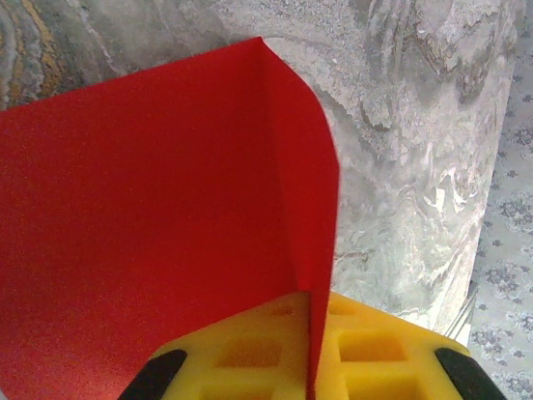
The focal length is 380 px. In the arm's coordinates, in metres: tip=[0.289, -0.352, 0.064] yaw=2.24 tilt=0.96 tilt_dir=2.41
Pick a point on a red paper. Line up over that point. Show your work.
Red paper: at (164, 196)
Going straight down, the gripper lands at: (198, 259)
Error right in the image ~ -0.007 m
Error up in the image ~ 0.023 m
Image right, in the arm's axes = (cos(yaw), sin(yaw)) = (cos(2.24), sin(2.24)) = (-0.620, 0.784)
Image up, in the arm's axes = (-sin(yaw), cos(yaw)) = (-0.784, -0.620)
Move = error right * image right + error up * image up = -0.007 * (-0.620, 0.784) + 0.023 * (-0.784, -0.620) = (-0.014, -0.020) m
Target = tip + move = (0.289, -0.352) + (-0.014, -0.020) = (0.275, -0.372) m
Length of the move = sqrt((-0.014)**2 + (-0.020)**2) = 0.024 m
Lined up to begin with (within 0.02 m)? 0.024 >= 0.02, so no
